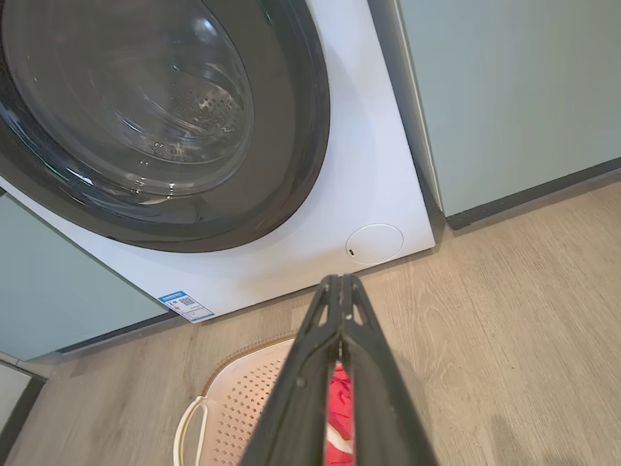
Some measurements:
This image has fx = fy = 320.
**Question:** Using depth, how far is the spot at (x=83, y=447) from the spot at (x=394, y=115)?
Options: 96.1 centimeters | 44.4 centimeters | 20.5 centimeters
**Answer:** 96.1 centimeters

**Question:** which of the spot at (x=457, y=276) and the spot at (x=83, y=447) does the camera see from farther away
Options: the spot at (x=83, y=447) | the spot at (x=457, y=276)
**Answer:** the spot at (x=83, y=447)

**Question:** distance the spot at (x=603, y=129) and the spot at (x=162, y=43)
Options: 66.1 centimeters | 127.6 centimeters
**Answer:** 66.1 centimeters

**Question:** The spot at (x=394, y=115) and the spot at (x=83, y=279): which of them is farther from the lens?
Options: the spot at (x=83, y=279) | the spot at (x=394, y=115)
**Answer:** the spot at (x=83, y=279)

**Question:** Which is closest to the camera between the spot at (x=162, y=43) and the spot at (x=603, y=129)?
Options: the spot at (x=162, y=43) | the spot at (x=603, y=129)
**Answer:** the spot at (x=162, y=43)

